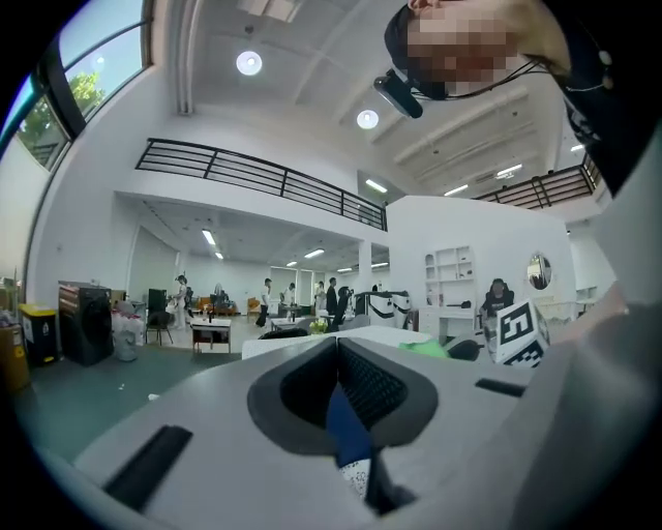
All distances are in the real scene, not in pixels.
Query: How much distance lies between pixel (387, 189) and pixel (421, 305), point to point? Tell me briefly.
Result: ~4.62 m
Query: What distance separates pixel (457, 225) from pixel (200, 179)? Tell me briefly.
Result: roughly 4.84 m
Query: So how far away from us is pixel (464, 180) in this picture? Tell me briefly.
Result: It's about 5.29 m away.
